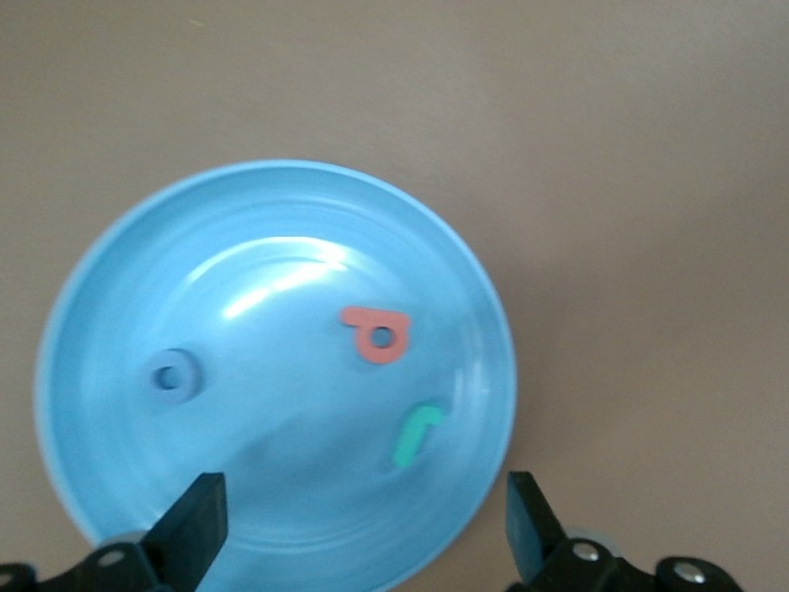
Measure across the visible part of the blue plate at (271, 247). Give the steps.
True size ≈ 20.0 cm
Edge pixels: (36, 376), (515, 376)
Size in the image = 515 - 36 = 479 px
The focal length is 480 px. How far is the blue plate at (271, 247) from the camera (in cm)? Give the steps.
Depth = focal length · true size / size in the image = 480 · 20.0 / 479 = 20.0 cm
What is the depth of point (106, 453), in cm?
20.0
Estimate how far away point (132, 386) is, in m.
0.207
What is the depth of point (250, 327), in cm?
21.9
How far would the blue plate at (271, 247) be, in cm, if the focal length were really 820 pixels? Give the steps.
Depth = focal length · true size / size in the image = 820 · 20.0 / 479 = 34.2 cm
